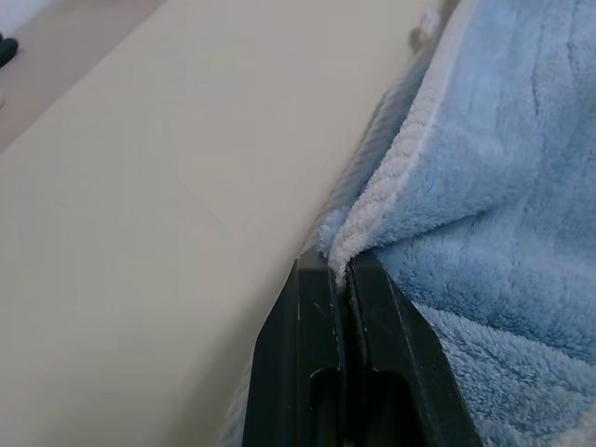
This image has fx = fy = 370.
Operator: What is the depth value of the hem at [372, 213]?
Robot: approximately 0.080 m
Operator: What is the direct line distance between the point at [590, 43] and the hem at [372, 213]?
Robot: approximately 0.112 m
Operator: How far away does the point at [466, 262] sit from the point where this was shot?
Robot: approximately 0.087 m
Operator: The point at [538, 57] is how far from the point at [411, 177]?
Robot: approximately 0.089 m
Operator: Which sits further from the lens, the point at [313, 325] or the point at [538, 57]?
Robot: the point at [538, 57]
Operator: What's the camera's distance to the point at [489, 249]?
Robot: approximately 0.091 m
